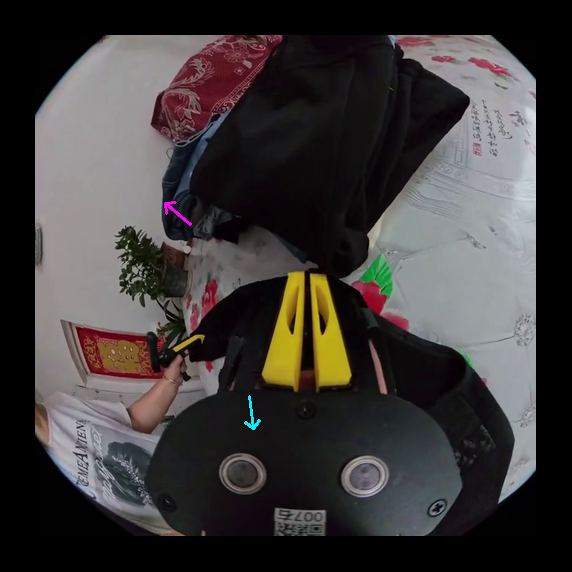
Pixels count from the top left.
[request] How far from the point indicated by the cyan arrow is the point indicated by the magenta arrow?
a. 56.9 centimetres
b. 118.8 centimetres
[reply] a
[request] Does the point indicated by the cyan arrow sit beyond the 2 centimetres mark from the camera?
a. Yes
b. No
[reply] a
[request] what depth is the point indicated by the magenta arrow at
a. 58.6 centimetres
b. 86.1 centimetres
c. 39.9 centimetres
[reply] c
